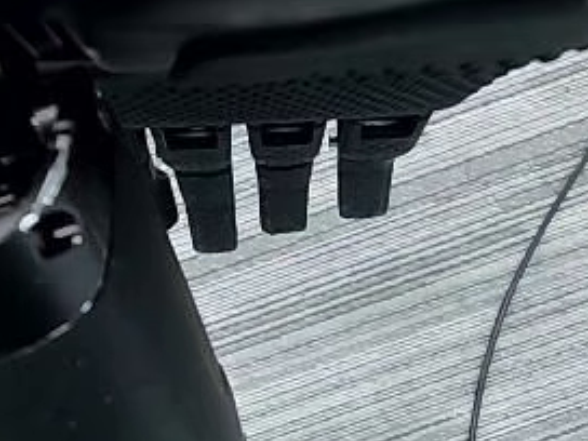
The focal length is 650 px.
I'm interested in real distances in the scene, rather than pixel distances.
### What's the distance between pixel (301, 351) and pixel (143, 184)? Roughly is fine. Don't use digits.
four hundred fifty-nine millimetres

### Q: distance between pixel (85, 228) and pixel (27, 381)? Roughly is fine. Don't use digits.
seventeen millimetres

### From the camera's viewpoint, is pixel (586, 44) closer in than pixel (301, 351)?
yes

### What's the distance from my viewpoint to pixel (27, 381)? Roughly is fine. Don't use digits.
sixty-two millimetres

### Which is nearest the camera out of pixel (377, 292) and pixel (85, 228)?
pixel (85, 228)

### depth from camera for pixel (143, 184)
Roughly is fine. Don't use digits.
seventy-five millimetres

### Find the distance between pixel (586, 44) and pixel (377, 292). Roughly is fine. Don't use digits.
four hundred seventy-six millimetres

